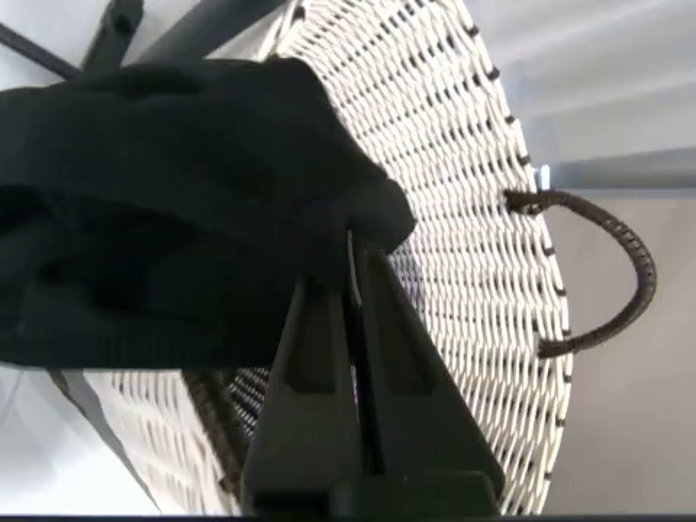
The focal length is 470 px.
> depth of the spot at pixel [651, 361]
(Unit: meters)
1.029 meters
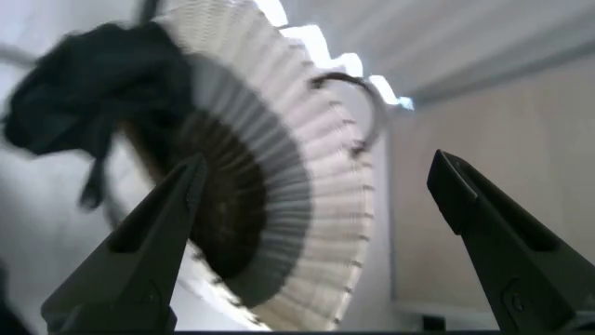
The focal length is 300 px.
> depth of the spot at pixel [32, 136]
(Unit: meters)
0.307 meters
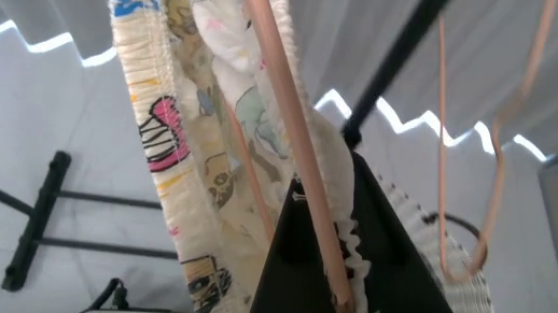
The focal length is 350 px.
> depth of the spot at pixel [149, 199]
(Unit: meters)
1.097 meters
